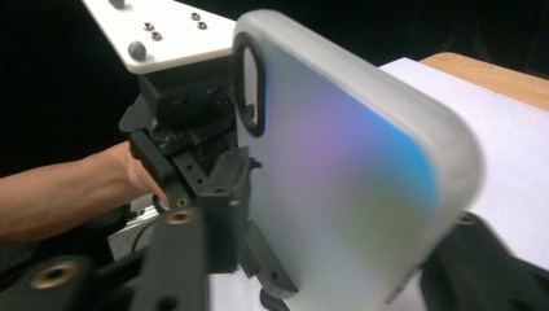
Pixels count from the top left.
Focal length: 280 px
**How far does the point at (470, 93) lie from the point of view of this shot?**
41.8 cm

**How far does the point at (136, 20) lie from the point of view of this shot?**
14.0 cm

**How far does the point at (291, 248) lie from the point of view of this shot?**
12.6 cm

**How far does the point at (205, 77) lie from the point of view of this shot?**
15.4 cm

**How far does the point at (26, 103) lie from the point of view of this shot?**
72.3 cm

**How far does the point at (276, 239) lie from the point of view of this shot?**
13.6 cm

